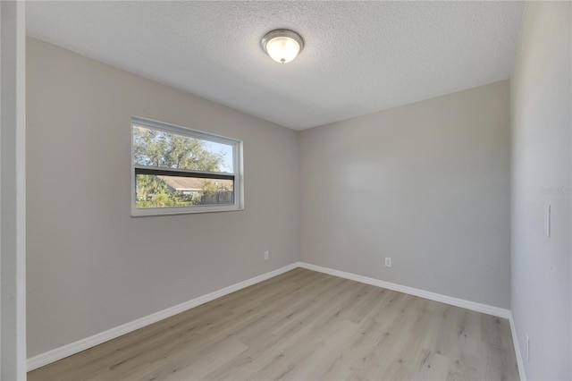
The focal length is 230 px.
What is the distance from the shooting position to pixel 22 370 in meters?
0.54

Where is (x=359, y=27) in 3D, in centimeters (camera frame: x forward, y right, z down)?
(159, 51, -113)

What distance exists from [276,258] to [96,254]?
2.29 metres

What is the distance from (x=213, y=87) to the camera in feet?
8.05

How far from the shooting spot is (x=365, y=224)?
3.31 m

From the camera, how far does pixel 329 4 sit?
141 cm

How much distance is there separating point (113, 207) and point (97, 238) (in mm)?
284

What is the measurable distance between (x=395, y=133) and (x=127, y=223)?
3232 millimetres

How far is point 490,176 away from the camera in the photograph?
2.40m

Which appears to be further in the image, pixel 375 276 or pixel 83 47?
pixel 375 276

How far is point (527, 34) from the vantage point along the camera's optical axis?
4.66 ft

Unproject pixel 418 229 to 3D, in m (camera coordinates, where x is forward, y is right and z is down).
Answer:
(2.85, 1.64, 0.48)

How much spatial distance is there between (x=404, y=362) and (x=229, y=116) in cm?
307

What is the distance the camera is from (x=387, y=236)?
309 cm

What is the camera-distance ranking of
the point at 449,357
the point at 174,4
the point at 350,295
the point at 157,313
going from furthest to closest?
the point at 350,295 > the point at 157,313 > the point at 449,357 > the point at 174,4

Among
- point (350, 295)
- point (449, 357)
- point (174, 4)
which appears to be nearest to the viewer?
point (174, 4)

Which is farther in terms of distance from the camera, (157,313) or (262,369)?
(157,313)

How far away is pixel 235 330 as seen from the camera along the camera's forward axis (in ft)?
7.06

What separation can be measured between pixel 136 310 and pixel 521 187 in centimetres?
337

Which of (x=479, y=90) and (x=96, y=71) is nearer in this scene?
(x=96, y=71)

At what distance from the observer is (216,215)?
2863mm

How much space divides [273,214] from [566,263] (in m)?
3.04

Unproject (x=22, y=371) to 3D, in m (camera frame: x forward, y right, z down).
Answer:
(0.54, -0.61, 0.42)
